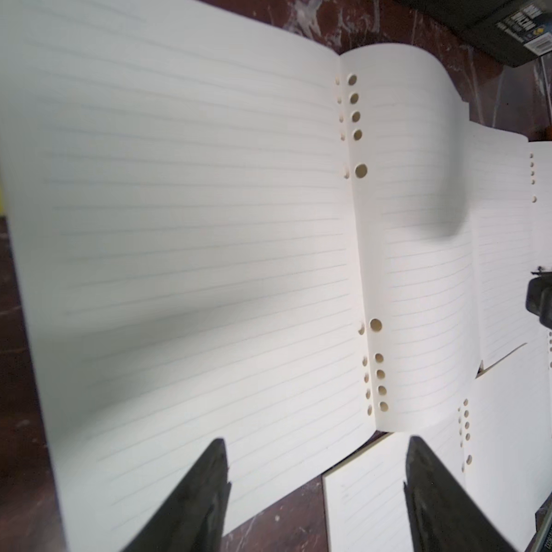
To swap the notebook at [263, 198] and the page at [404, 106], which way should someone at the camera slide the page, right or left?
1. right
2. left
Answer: 2.
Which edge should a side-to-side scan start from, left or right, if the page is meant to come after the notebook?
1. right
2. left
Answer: 2.
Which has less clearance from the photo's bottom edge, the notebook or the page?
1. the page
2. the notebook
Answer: 2.
